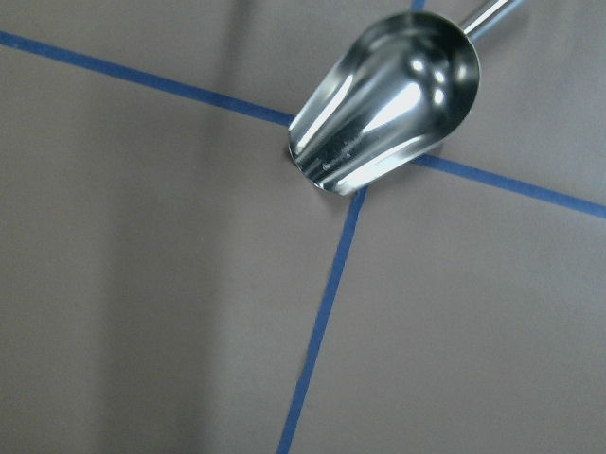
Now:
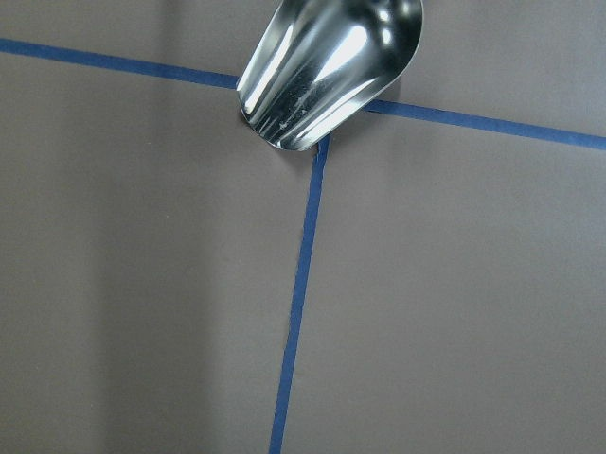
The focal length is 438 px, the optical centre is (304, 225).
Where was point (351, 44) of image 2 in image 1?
[404, 100]
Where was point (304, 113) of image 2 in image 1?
[349, 157]
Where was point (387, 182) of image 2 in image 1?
[419, 232]
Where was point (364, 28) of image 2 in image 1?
[418, 86]
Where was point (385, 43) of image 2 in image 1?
[437, 103]
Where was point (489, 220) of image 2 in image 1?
[511, 281]
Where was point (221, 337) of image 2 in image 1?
[239, 360]
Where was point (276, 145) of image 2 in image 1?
[319, 185]
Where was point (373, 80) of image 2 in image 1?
[422, 137]
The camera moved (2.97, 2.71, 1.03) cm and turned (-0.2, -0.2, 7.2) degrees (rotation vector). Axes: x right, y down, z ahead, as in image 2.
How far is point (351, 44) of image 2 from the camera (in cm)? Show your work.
Same point in image 1: (404, 100)
Lens distortion: small
Without the rotation = (404, 100) rotated by (0.2, 0.2, -7.2) degrees = (389, 87)
Parallax in y = 87 - 44 = 43 px
Pixels from centre = 87 - 225 = -138 px
Depth = (focal length * move down - pixels from centre * move ahead) / parallax = (438 * 2.71 - (-138) * 1.03) / 43 = (1186.98 - (-142.14)) / 43 = 1329.12 / 43 = 30.9 cm
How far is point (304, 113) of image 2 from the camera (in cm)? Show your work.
Same point in image 1: (349, 157)
Lens distortion: small
Without the rotation = (349, 157) rotated by (0.2, 0.2, -7.2) degrees = (342, 150)
Parallax in x = 342 - 304 = 38 px
Pixels from centre = 342 - 304 = 38 px
Depth = (focal length * move right - pixels from centre * move ahead) / parallax = (438 * 2.97 - 38 * 1.03) / 38 = (1300.86 - 39.14) / 38 = 1261.72 / 38 = 33.2 cm
